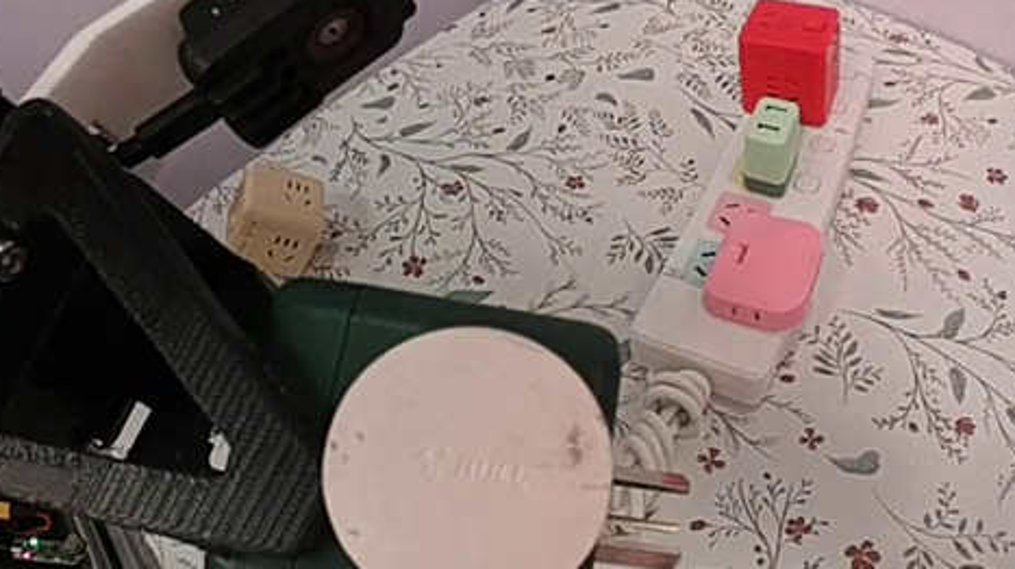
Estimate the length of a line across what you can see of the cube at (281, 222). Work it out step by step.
Real size ~ 6.2 cm
Edges: (234, 207), (321, 236)
Apparent size = sqrt((321 - 234)**2 + (236 - 207)**2) = 92 px
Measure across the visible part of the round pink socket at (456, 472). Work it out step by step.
Real size ~ 3.6 cm
Edges: (322, 472), (611, 472)
Apparent size = 611 - 322 = 289 px
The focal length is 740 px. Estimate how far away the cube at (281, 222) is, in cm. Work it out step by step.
Depth = focal length * real size / apparent size = 740 * 6.2 / 92 = 49.9 cm
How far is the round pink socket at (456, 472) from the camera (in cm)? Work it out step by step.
Depth = focal length * real size / apparent size = 740 * 3.6 / 289 = 9.2 cm
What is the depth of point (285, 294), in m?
0.120
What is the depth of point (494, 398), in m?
0.094
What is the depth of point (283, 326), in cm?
11.7
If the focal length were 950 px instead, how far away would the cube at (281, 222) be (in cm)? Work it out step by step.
Depth = focal length * real size / apparent size = 950 * 6.2 / 92 = 64.0 cm
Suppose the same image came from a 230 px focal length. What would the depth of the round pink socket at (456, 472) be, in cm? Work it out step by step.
Depth = focal length * real size / apparent size = 230 * 3.6 / 289 = 2.9 cm
